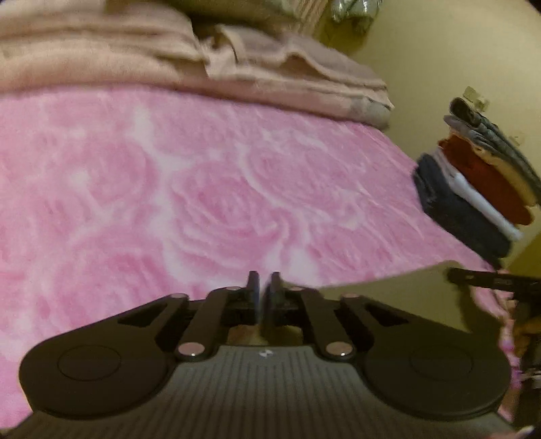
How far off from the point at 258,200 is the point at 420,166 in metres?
0.508

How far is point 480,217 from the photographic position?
15.65 inches

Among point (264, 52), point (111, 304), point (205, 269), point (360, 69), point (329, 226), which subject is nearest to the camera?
point (111, 304)

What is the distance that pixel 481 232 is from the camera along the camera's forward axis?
409 mm

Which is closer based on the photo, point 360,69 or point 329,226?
point 329,226

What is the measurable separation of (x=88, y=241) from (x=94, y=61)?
1.072 ft

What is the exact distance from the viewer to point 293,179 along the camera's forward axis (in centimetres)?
31.9

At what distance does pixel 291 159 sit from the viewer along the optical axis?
1.188 feet

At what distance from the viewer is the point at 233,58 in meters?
0.406

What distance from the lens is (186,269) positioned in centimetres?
16.8

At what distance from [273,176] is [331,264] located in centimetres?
13.3

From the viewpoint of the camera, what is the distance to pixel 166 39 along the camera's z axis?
0.330 metres

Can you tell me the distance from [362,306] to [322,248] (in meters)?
0.156

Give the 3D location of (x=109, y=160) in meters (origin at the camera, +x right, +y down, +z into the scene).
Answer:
(-0.157, -0.057, 0.216)

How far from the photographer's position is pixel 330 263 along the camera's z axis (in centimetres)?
22.5

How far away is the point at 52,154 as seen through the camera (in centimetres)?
18.9

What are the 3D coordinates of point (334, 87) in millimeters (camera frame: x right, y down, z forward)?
(186, -348, 600)

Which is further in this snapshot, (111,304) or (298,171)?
(298,171)

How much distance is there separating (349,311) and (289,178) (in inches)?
9.81

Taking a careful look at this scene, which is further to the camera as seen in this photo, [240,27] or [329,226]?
[240,27]

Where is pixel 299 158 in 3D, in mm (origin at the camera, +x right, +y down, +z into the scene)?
(52, -89, 376)

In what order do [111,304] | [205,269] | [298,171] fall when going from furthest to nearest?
1. [298,171]
2. [205,269]
3. [111,304]

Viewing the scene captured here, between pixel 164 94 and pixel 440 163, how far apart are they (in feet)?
1.923
